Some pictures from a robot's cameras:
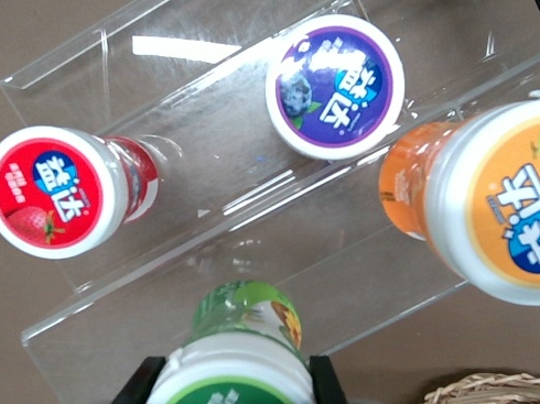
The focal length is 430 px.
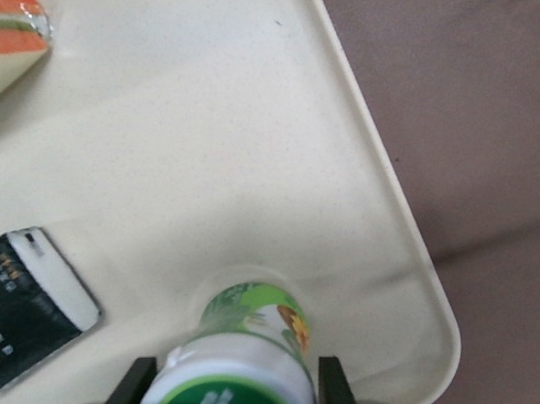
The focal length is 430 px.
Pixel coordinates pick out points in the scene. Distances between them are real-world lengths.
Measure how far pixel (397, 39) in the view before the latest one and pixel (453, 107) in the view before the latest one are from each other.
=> about 0.157m
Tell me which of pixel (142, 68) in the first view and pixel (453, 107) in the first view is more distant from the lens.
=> pixel (142, 68) in the first view
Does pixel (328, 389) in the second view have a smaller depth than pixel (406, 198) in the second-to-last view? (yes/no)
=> yes
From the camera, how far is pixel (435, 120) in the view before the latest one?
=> about 0.191m
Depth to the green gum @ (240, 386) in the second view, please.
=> about 0.115m
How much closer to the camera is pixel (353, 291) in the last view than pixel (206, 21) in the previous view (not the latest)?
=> 0.134m
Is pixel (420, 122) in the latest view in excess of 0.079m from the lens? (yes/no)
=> yes
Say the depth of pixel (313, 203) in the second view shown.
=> about 0.193m
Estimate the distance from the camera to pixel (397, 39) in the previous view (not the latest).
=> about 0.327m
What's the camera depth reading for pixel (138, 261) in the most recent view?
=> about 0.202m
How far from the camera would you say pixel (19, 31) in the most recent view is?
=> about 0.180m
